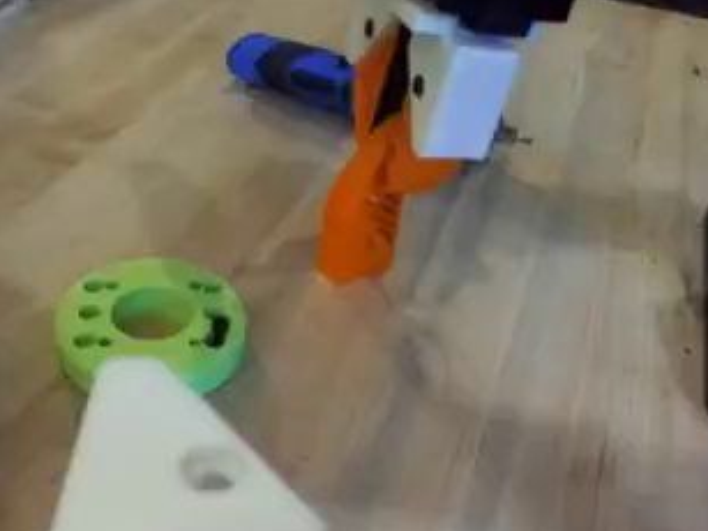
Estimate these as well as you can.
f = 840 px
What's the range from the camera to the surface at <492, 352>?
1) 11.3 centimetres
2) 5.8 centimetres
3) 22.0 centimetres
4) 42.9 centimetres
4)
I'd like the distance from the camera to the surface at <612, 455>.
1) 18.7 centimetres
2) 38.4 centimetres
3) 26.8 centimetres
2)
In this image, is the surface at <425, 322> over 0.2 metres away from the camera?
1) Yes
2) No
1)
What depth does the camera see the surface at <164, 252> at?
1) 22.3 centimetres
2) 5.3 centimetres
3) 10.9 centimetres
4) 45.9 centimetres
4)
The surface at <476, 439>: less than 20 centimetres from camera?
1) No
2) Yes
1)
